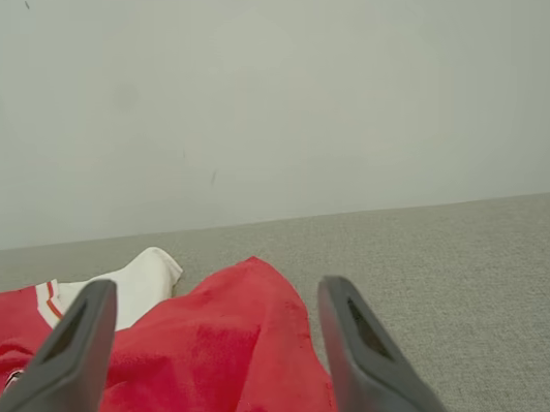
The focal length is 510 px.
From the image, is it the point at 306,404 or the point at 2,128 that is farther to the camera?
the point at 2,128

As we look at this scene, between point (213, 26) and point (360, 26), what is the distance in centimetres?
16.9

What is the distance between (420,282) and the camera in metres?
0.347

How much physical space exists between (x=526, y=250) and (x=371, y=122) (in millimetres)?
307

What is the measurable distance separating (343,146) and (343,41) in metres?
0.119

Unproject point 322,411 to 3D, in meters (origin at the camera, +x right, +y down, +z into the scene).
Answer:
(0.023, 0.098, 0.233)

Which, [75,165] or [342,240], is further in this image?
[75,165]

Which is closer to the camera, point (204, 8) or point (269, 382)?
point (269, 382)

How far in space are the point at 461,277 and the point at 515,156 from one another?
0.355 m

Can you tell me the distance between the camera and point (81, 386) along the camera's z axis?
81 mm

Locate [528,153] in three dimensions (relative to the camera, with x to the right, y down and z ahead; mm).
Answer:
(304, -61, 642)

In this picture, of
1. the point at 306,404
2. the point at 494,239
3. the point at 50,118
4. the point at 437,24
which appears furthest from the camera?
the point at 50,118

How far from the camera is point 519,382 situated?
0.827ft

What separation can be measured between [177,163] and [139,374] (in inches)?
18.26

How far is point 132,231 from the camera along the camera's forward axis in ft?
2.339

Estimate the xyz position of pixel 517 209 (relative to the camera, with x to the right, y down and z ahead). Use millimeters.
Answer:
(211, 4, 459)

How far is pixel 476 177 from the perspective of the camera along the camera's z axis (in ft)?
2.149

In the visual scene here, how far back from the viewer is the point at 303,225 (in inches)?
18.74

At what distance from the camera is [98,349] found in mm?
91

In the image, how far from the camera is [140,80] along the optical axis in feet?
2.128

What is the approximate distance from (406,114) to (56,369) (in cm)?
60.7

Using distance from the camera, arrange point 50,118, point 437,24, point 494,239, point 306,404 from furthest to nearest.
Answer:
1. point 50,118
2. point 437,24
3. point 494,239
4. point 306,404

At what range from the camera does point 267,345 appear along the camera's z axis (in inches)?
10.04
